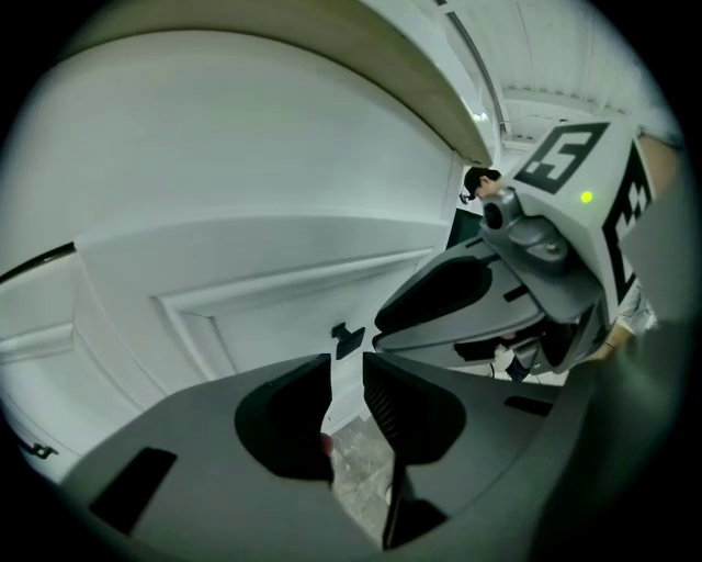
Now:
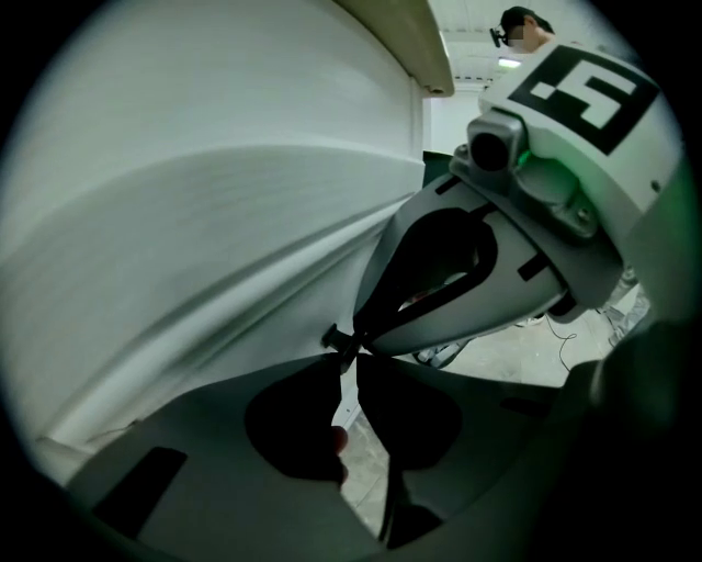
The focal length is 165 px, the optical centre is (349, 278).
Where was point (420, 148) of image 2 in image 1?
[451, 208]
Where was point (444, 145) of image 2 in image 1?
hidden
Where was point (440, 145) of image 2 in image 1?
hidden
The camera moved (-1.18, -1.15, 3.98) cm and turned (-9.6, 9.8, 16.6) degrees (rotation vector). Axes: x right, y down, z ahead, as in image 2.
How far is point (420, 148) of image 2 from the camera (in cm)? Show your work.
Match in image 1: (451, 208)
Lens distortion: too large to triangulate
Depth by eye ≈ 14.4 cm
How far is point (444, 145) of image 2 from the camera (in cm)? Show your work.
Match in image 1: hidden, so can't triangulate
Depth by eye ≈ 182.4 cm
